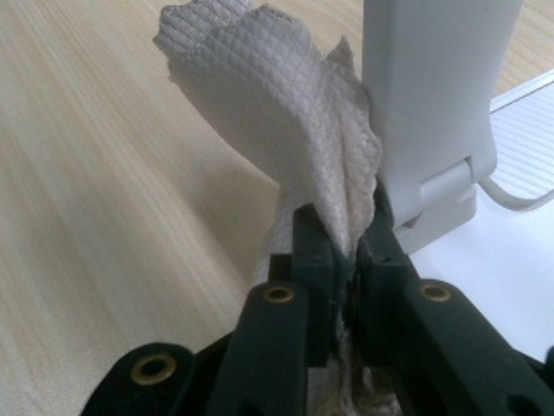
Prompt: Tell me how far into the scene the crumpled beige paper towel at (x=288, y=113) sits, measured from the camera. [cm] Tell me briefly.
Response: Around 7.8 cm.

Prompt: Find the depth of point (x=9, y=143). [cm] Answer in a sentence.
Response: Its depth is about 16.6 cm.

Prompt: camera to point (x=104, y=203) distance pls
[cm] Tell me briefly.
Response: About 15.1 cm from the camera.

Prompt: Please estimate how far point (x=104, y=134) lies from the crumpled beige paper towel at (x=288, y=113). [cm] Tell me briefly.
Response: Estimated: 11.8 cm.

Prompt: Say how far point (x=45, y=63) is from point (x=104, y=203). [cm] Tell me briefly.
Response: Looks like 9.0 cm.

